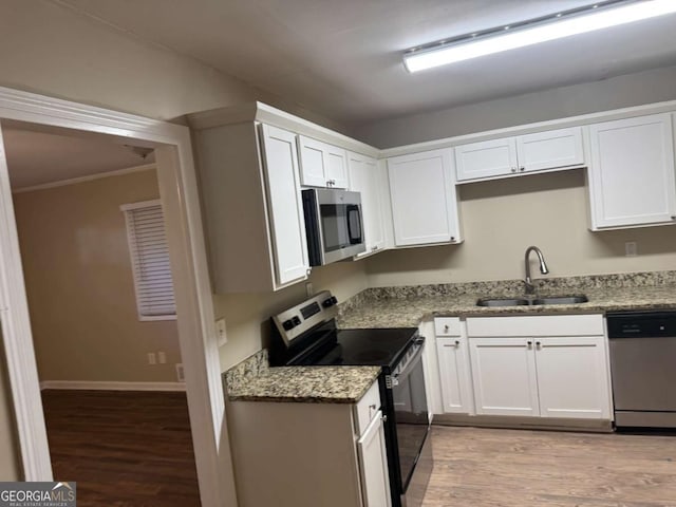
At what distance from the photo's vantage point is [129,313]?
16.5 feet

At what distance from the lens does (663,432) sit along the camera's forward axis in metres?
3.03

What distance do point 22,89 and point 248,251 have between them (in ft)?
3.30

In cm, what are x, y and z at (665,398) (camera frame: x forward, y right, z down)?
(296, 206, 91)

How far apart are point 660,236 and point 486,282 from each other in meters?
1.28

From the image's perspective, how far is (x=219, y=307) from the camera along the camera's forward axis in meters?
2.22

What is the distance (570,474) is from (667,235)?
1918mm

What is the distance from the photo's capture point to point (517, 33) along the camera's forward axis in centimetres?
221

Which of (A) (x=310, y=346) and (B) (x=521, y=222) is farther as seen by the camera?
(B) (x=521, y=222)

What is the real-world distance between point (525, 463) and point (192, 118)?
270 centimetres

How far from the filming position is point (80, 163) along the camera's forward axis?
166 inches

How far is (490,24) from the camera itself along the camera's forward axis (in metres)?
2.16

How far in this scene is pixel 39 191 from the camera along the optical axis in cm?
530

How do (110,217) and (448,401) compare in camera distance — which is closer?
(448,401)

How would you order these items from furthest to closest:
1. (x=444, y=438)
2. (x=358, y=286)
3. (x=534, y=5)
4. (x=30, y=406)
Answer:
(x=358, y=286) → (x=444, y=438) → (x=534, y=5) → (x=30, y=406)

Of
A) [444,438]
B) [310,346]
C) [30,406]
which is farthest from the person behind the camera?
[444,438]

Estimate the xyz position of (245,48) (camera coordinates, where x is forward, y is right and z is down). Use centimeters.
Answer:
(214, -42, -94)

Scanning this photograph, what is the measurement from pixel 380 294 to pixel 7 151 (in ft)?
10.2

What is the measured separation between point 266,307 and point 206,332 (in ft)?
1.83

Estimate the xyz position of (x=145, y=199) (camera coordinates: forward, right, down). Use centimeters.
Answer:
(481, -197, -56)

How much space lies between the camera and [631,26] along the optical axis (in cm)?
237

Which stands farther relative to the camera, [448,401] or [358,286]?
[358,286]

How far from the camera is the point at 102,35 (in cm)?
173
